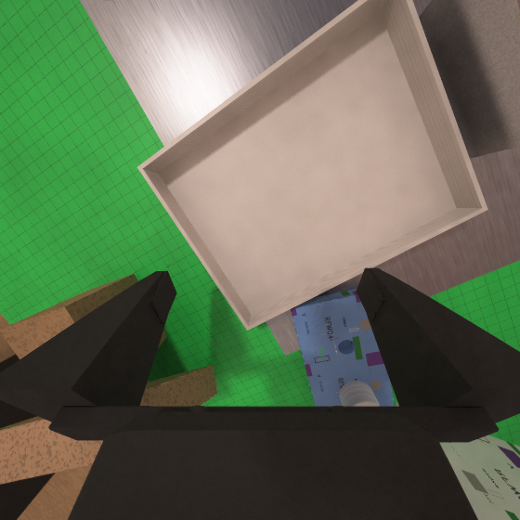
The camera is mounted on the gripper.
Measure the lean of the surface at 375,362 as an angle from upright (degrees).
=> 90
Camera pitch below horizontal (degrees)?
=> 75
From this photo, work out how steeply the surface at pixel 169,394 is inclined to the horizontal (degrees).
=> 90
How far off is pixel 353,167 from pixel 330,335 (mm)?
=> 118
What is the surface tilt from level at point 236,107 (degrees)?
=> 90
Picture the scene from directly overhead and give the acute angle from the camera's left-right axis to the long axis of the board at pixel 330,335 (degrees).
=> 75
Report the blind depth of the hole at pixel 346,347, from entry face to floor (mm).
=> 6
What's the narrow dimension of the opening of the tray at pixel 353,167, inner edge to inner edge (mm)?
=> 121
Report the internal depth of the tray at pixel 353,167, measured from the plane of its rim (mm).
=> 17
